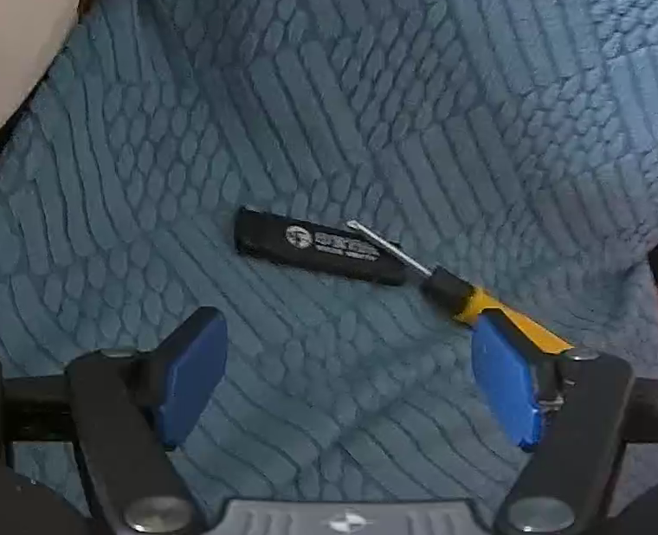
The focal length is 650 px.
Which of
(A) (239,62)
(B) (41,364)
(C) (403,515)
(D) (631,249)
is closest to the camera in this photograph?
(C) (403,515)

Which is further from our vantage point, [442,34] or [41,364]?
[442,34]

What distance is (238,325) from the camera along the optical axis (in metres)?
0.260

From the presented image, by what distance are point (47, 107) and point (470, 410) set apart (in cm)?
22.0

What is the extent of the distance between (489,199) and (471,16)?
0.333 ft

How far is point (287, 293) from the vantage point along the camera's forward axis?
0.283m

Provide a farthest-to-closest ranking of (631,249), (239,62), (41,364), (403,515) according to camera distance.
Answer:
(631,249) > (239,62) > (41,364) > (403,515)

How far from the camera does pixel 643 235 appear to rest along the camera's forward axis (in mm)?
374

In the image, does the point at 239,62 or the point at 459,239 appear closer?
the point at 239,62

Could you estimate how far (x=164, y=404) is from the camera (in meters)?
0.098

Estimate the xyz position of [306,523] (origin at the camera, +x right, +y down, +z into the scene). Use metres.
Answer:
(-0.002, 0.027, 0.066)

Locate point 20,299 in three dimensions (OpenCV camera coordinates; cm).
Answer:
(-11.1, 1.5, 21.5)

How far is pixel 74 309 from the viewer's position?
0.748ft

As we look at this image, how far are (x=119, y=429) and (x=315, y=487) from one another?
0.540 feet

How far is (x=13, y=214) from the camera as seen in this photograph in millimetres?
218

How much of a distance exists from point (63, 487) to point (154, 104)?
168 mm

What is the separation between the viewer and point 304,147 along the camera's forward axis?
30.4 centimetres

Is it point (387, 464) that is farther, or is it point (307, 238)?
point (307, 238)

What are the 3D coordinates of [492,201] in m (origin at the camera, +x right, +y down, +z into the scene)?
(0.087, -0.034, 0.338)

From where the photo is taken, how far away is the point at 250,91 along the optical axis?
0.287 meters

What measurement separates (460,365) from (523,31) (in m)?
0.160

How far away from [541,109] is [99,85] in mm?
213

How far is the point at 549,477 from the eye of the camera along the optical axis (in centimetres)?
7.2
